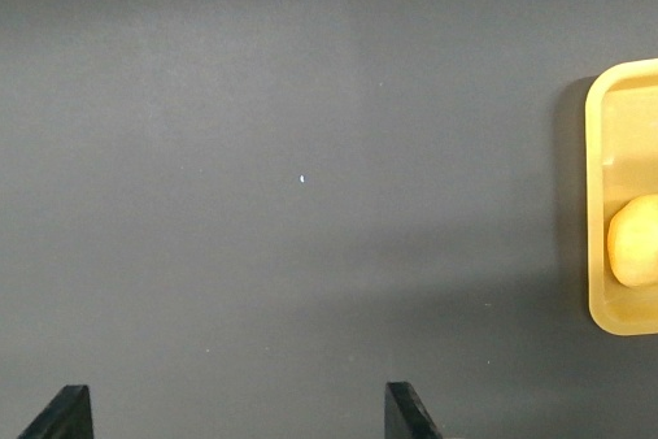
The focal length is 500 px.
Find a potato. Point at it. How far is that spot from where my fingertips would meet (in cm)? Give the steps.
Where the fingertips would meet: at (239, 416), depth ≈ 16.4 cm
Potato: at (646, 230), depth ≈ 45.8 cm
Ahead = object depth − fingertip depth = 45.8 − 16.4 = 29.4 cm
Right of the fingertips ≈ 35.6 cm
Down from the fingertips ≈ -5.8 cm
Distance = √(ahead² + right² + down²) = √(29.4² + 35.6² + (-5.8)²) = 46.5 cm
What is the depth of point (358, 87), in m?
0.51
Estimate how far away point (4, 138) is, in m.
0.54
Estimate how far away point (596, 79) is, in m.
0.46
